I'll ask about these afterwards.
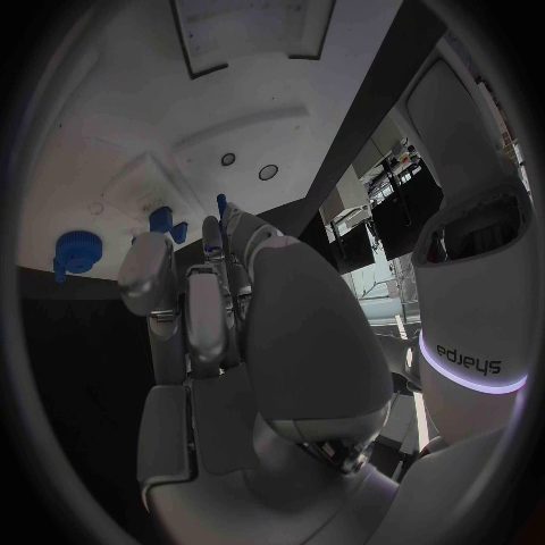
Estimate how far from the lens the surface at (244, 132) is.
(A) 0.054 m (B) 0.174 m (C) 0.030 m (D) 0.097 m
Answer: D
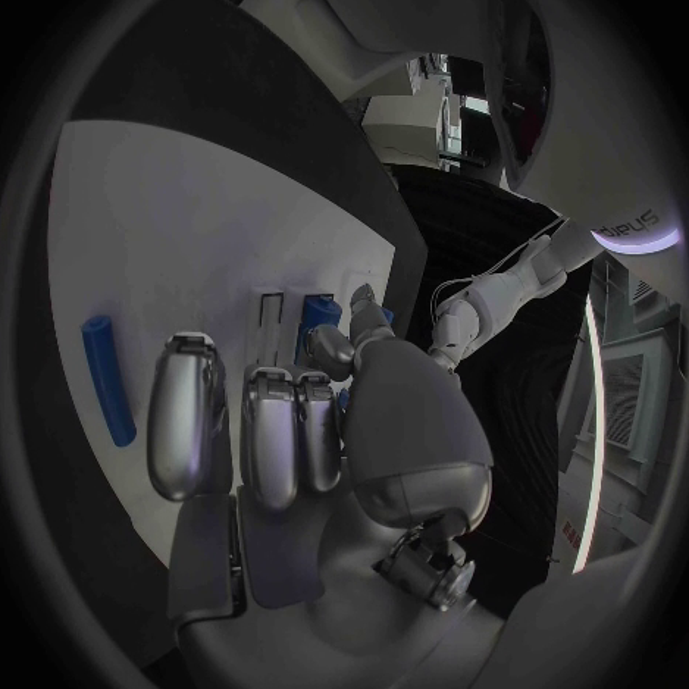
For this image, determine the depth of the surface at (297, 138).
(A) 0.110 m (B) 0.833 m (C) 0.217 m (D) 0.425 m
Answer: A
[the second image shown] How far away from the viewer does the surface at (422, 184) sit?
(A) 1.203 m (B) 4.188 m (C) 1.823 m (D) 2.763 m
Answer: A
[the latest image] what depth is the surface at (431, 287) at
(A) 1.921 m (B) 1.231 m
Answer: B
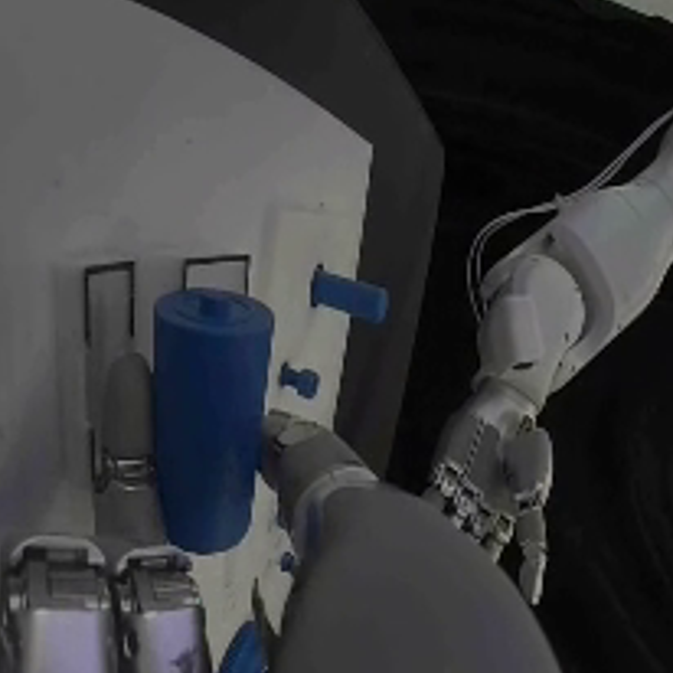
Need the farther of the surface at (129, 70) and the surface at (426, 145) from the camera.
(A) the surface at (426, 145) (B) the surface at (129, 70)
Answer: A
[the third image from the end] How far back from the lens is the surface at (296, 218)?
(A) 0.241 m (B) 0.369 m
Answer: B
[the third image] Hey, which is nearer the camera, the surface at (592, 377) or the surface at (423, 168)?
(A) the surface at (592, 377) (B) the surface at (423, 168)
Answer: B
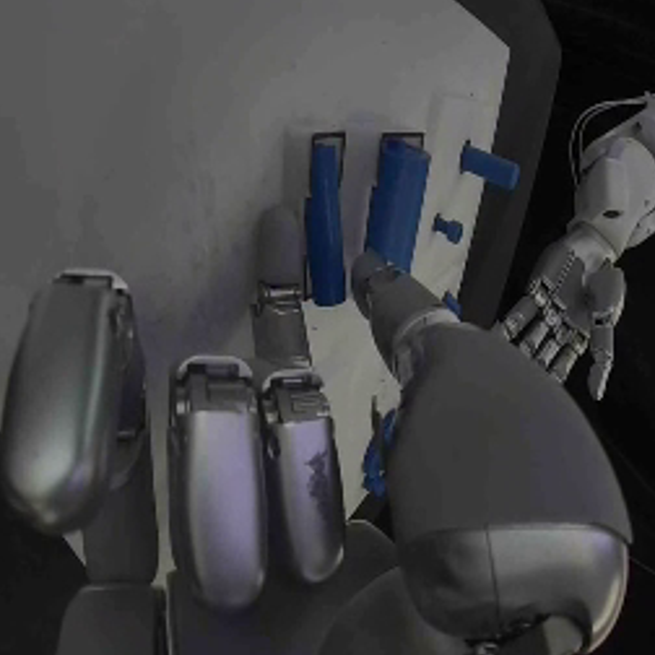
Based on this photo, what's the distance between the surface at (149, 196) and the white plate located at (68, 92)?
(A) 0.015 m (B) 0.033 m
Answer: B
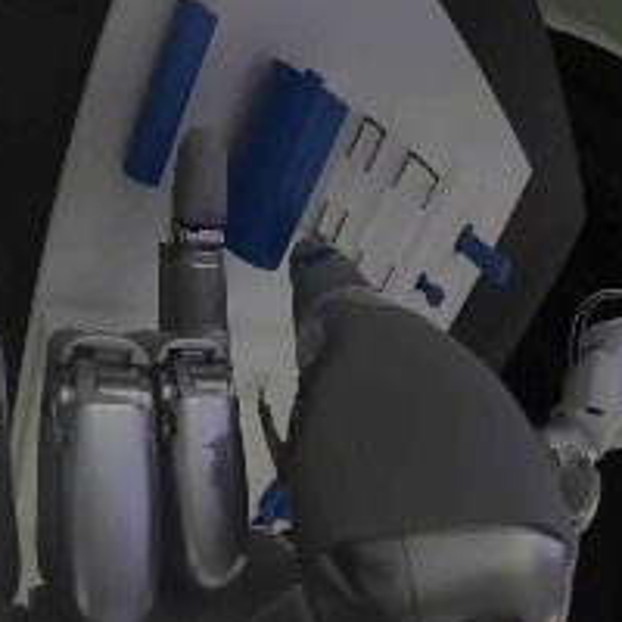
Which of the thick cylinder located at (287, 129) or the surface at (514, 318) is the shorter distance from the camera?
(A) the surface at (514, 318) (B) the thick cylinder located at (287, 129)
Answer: B
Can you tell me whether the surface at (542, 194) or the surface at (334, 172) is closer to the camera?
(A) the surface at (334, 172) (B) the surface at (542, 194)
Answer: A
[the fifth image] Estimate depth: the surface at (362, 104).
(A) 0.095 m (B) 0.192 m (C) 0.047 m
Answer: B
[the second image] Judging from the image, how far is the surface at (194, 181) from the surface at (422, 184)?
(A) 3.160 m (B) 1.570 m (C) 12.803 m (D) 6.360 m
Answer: B
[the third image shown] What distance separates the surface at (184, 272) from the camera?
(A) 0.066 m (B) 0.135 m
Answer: B
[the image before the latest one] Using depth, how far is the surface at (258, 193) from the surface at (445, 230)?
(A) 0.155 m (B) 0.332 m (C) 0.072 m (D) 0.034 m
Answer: A
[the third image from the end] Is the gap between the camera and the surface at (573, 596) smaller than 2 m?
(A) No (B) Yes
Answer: B
